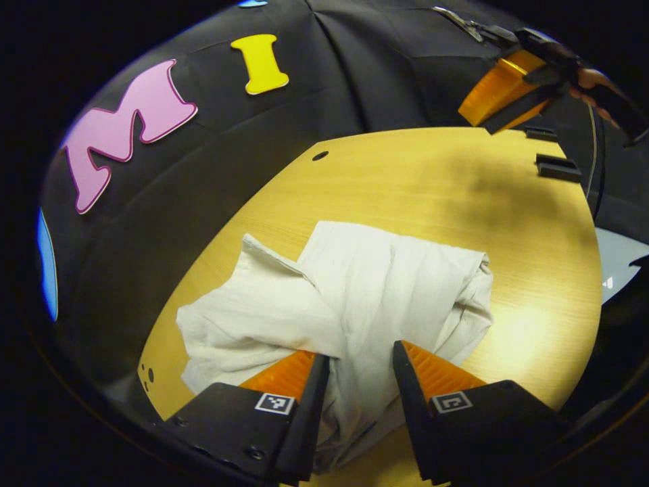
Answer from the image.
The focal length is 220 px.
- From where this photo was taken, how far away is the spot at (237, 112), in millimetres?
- 452 millimetres
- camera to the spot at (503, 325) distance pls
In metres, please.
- 0.119 metres
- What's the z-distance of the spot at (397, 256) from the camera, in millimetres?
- 183 millimetres
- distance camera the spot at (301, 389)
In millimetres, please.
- 78 millimetres
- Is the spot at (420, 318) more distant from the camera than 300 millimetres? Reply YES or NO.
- NO
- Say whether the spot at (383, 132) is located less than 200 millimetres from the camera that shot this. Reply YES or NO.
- NO
